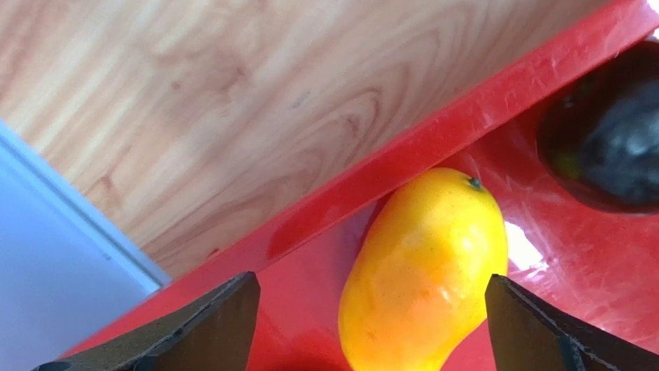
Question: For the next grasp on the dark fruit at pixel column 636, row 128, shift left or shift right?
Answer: Right

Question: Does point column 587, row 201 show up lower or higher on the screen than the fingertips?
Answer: Higher

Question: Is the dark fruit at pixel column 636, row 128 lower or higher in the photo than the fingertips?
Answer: Higher

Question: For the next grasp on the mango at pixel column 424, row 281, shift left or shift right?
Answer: Right

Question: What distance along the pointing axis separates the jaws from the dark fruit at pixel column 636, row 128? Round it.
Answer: About 2 inches

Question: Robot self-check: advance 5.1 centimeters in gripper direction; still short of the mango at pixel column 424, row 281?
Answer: No

